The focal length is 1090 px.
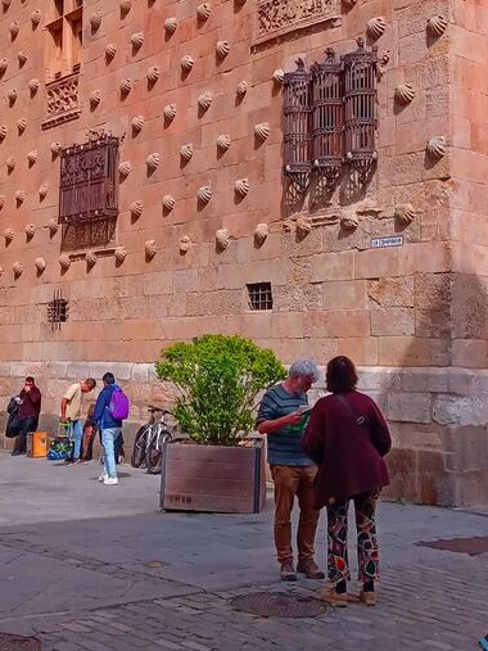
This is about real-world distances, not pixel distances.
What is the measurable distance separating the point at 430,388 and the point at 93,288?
873 centimetres

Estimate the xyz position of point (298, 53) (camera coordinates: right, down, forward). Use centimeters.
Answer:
(79, -393, 1550)

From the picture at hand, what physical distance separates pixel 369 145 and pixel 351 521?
4.83 m

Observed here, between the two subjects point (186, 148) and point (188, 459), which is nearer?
point (188, 459)

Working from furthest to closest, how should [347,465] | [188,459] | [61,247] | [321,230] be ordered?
[61,247]
[321,230]
[188,459]
[347,465]

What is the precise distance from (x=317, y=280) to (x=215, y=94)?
13.4 ft

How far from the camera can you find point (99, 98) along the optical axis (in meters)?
20.4

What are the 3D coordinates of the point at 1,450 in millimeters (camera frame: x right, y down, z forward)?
(-4982, 2542, 22720)

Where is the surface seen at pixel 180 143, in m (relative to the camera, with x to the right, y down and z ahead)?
(-1.06, -3.03, 17.95)

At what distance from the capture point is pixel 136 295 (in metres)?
18.9

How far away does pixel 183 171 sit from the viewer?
1783 cm

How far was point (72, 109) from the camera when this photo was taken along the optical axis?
69.6 feet

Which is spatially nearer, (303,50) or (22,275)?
(303,50)

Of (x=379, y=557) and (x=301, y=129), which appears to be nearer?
(x=379, y=557)

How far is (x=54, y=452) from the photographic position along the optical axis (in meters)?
20.0

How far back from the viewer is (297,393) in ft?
30.3

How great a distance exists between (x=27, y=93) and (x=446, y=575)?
1671 cm

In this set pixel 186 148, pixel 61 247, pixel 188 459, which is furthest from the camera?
pixel 61 247

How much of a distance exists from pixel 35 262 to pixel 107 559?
43.9ft

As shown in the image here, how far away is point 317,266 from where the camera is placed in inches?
588

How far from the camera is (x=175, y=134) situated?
18.1m

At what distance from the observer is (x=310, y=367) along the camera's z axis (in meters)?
9.16

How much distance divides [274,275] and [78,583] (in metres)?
7.86
